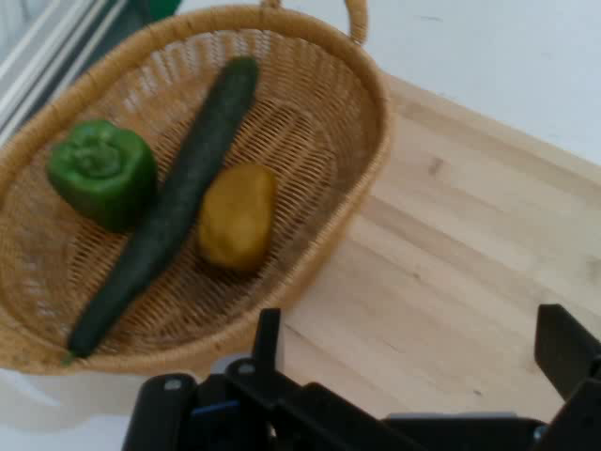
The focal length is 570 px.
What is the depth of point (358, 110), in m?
0.492
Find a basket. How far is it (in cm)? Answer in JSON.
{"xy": [365, 178], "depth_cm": 40.7}
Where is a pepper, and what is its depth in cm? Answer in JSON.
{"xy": [101, 171], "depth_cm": 42.6}
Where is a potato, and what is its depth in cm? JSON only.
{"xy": [237, 218], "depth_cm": 41.8}
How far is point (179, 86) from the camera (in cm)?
53.5
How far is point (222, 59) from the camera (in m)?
0.533
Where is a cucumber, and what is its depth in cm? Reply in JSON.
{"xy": [175, 207], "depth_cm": 42.5}
